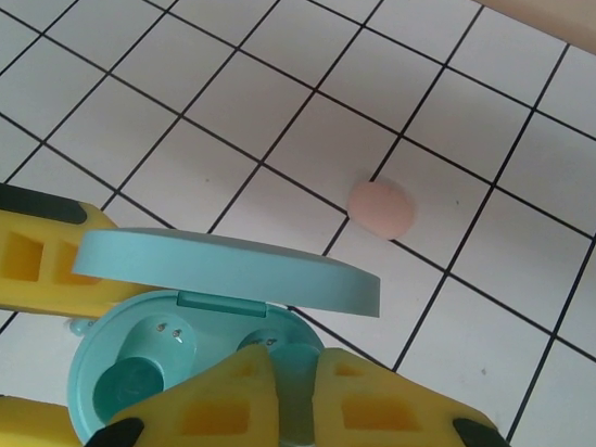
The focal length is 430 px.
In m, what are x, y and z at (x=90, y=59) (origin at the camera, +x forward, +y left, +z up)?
(0.456, 0.227, 0.180)

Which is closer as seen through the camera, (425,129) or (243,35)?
(425,129)

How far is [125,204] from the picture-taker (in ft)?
1.32

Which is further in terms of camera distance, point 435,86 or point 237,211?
point 435,86

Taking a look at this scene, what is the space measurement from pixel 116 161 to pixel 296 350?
385 mm

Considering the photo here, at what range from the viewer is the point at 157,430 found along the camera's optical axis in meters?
0.06

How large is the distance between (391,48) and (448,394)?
0.35 m

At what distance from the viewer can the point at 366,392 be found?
0.07 metres

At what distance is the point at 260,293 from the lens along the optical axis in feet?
0.26

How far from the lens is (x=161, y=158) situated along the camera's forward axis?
418 millimetres

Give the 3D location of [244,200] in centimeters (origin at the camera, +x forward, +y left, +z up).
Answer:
(40.4, 5.0, 2.2)

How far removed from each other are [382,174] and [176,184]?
0.651 ft

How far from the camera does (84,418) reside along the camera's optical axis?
0.291ft

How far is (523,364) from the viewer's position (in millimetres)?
359

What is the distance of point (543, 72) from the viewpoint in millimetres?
452

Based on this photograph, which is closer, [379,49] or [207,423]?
[207,423]

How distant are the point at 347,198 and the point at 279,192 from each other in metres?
0.06

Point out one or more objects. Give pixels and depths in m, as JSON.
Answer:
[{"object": "teal earbud", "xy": [289, 364], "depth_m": 0.085}, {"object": "pale pink earbud", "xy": [381, 209], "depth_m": 0.378}]
